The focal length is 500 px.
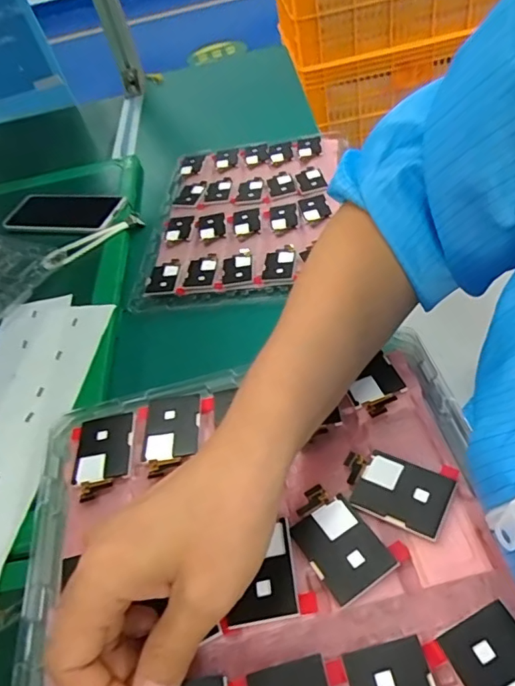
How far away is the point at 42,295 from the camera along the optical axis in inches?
22.85

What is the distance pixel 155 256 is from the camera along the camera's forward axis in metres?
0.632

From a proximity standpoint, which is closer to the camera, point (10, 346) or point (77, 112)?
point (10, 346)

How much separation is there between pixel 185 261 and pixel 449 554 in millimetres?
444

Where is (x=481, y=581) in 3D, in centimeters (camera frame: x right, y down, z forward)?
(10.6, 11.3, 22.9)

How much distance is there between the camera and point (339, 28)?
1.370 m

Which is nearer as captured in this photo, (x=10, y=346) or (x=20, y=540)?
(x=20, y=540)

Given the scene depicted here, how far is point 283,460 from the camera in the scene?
214 mm

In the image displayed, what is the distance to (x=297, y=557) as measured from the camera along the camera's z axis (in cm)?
25.1

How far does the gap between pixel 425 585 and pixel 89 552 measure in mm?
154

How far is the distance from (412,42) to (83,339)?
1.347m

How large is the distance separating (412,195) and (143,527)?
218mm

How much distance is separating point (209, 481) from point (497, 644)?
14.1cm

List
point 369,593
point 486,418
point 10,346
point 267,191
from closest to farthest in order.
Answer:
point 486,418 < point 369,593 < point 10,346 < point 267,191

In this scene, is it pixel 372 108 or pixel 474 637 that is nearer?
pixel 474 637

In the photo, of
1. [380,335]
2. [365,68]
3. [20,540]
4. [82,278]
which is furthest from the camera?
[365,68]

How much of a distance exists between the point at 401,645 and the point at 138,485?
0.166 metres

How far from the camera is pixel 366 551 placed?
0.793 ft

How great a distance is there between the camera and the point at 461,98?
0.794ft

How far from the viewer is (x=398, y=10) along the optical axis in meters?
1.356

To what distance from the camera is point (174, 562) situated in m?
0.189

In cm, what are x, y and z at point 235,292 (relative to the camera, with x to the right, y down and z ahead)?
(-2.4, -5.4, 55.2)

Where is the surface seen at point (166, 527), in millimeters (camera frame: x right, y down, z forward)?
(-35, 72, 194)
